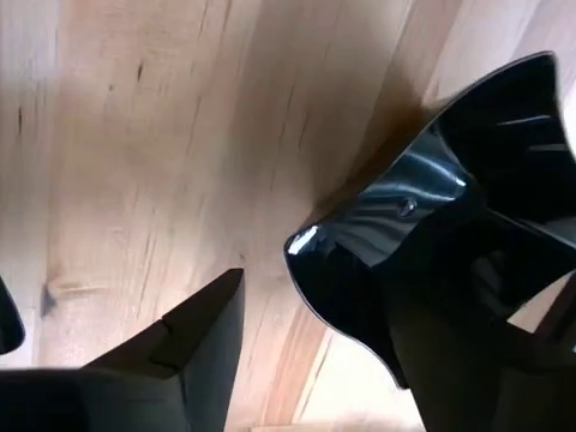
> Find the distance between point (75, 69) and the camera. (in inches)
4
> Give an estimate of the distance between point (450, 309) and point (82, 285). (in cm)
11
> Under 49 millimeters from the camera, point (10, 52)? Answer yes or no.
no
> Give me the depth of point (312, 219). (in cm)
14
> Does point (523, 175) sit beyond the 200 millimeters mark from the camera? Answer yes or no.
no
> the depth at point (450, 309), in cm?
8
